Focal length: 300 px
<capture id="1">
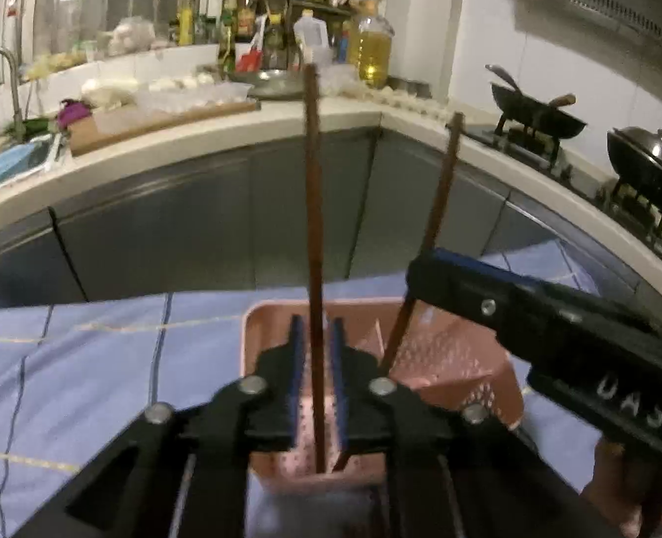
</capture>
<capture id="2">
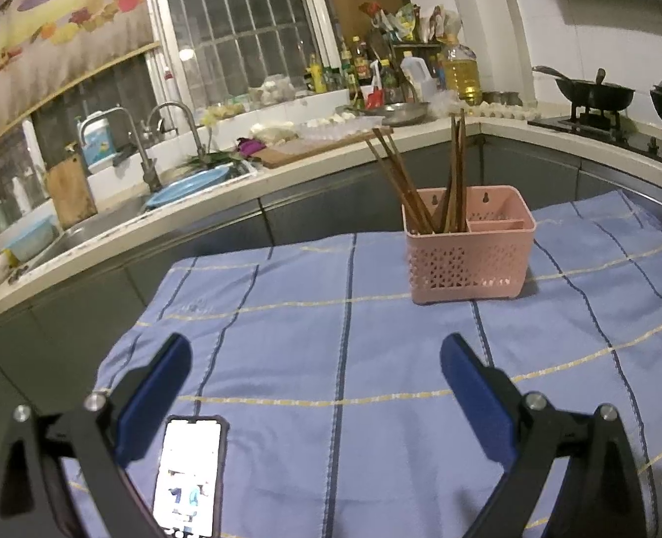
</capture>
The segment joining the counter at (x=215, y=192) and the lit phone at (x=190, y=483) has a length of 598mm.
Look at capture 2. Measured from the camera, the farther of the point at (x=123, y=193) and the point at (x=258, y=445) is the point at (x=123, y=193).
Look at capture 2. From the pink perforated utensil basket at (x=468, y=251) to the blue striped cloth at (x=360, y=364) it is 176mm.
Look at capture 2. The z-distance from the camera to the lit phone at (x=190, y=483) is 219mm.
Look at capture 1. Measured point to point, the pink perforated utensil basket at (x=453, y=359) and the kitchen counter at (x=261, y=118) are 510mm apart.
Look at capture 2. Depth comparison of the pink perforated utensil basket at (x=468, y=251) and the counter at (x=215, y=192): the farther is the counter.
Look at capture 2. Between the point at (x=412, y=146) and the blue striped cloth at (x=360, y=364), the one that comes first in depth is the blue striped cloth at (x=360, y=364).
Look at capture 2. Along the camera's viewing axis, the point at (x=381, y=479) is 214mm out.
